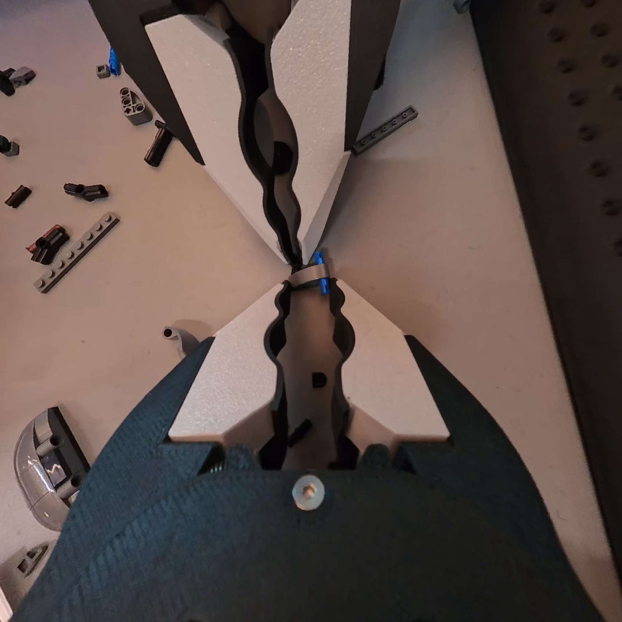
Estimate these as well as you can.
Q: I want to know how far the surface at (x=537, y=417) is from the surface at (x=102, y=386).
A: 0.240 meters
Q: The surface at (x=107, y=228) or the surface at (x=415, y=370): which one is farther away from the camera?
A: the surface at (x=107, y=228)
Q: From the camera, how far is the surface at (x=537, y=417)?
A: 0.136 meters
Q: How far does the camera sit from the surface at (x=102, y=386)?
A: 0.152 meters
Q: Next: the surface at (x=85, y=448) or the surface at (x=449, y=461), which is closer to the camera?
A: the surface at (x=449, y=461)
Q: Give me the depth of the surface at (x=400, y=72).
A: 0.177 meters
